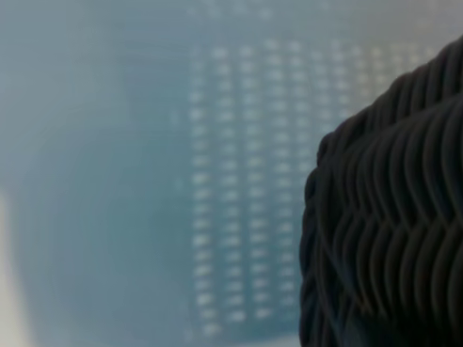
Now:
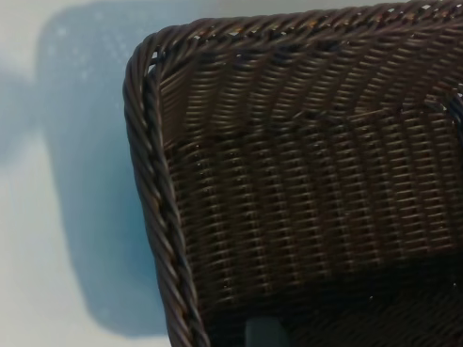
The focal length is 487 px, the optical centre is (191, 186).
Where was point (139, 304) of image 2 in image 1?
out of view
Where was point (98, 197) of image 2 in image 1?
[199, 270]
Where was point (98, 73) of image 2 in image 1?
[244, 69]
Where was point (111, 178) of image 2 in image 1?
[224, 243]
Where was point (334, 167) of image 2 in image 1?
out of view
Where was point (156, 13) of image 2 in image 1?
out of view
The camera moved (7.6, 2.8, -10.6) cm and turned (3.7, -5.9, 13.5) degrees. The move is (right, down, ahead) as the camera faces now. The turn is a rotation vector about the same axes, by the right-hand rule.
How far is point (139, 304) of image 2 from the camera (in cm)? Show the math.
In image 1: out of view, so can't triangulate
Depth by eye ≈ 26.3 cm
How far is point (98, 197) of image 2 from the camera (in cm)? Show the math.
In image 1: (199, 270)
Lens distortion: small
With the camera's turn undone = (199, 270) rotated by (-3.7, 5.9, -13.5) degrees = (273, 293)
Shift in x = 273 - 98 = 175 px
Pixels from centre = 273 - 191 = 82 px
Depth = (focal length · move right - pixels from centre · move ahead) / shift = (487 · 7.6 - 82 · (-10.6)) / 175 = (3701.2 - (-869.2)) / 175 = 4570.4 / 175 = 26.1 cm
